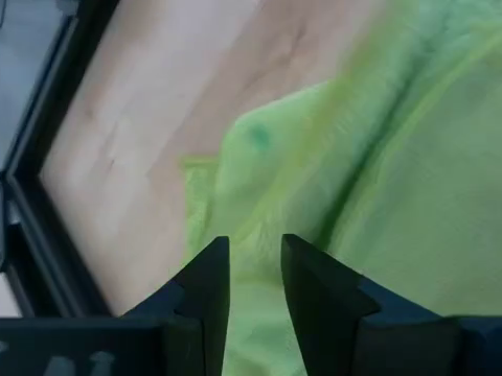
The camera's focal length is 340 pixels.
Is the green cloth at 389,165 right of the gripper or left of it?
Right.
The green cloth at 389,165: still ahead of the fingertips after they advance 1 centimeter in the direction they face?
Yes.
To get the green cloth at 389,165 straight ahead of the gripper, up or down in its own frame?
Up.
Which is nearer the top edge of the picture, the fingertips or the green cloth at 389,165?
The green cloth at 389,165.
